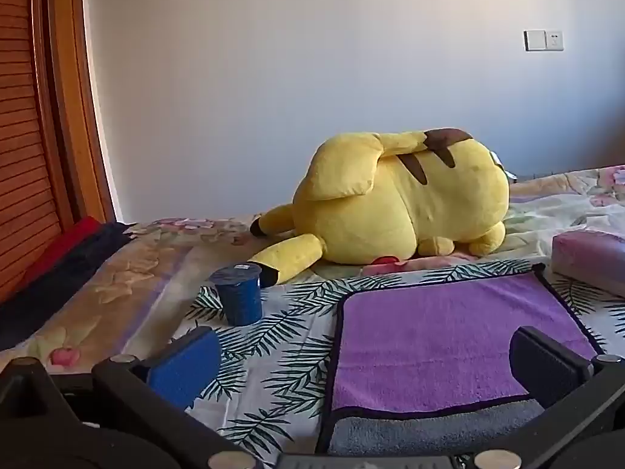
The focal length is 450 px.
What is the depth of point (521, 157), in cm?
172.6
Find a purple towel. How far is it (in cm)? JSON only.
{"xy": [418, 349], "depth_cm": 46.1}
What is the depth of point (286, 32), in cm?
157.5
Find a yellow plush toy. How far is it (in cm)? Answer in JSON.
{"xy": [371, 196], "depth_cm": 71.9}
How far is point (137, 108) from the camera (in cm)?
165.1
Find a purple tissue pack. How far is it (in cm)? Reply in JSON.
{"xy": [624, 267], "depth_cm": 49.5}
